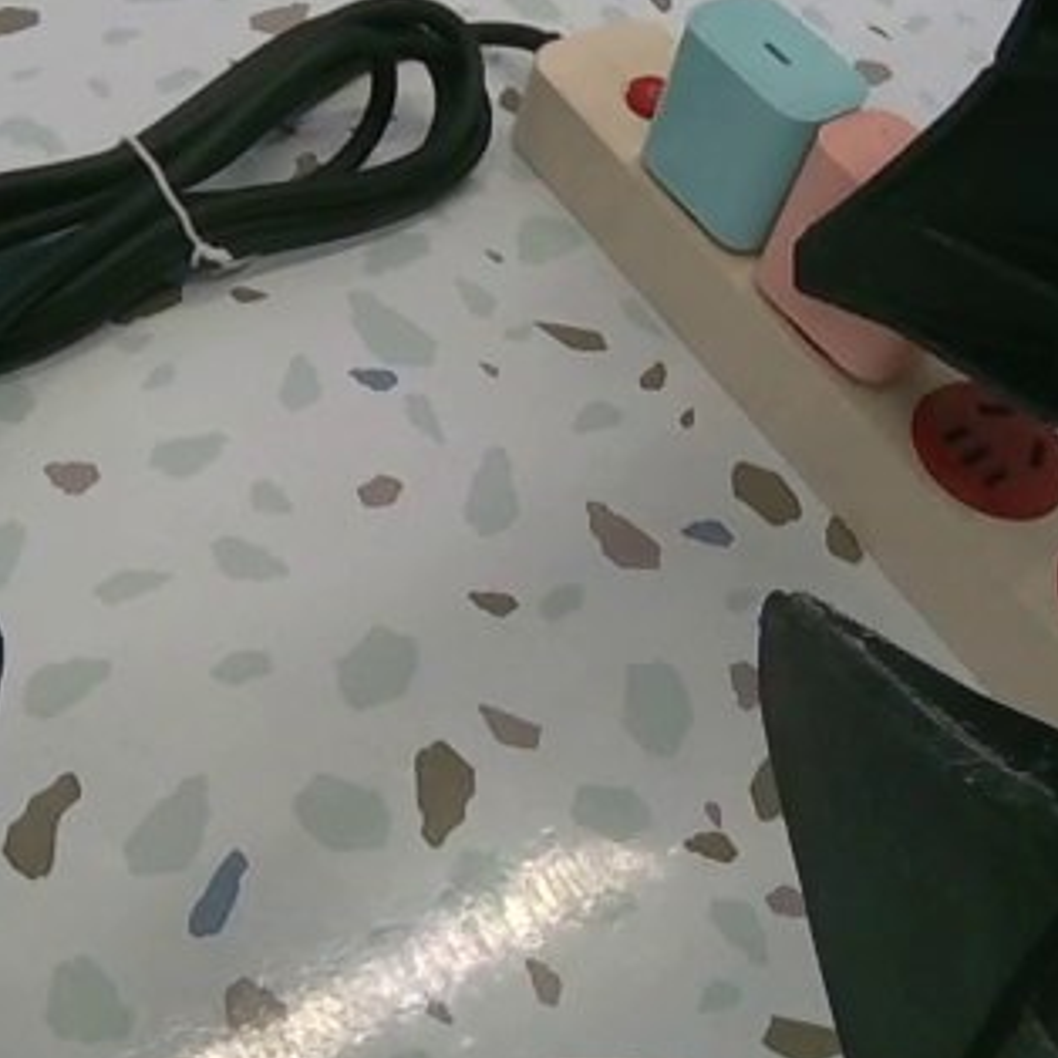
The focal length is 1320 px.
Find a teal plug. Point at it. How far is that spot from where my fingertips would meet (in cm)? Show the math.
Where the fingertips would meet: pixel (373, 622), depth ≈ 14.8 cm
Teal plug: pixel (756, 82), depth ≈ 29.1 cm
Ahead = object depth - fingertip depth = 29.1 - 14.8 = 14.3 cm
Right of the fingertips ≈ 7.7 cm
Down from the fingertips ≈ -9.6 cm
Total distance = √(ahead² + right² + down²) = √(14.3² + 7.7² + (-9.6)²) = 18.9 cm
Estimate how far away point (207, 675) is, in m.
0.256
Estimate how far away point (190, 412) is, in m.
0.294
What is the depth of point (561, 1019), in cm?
23.0
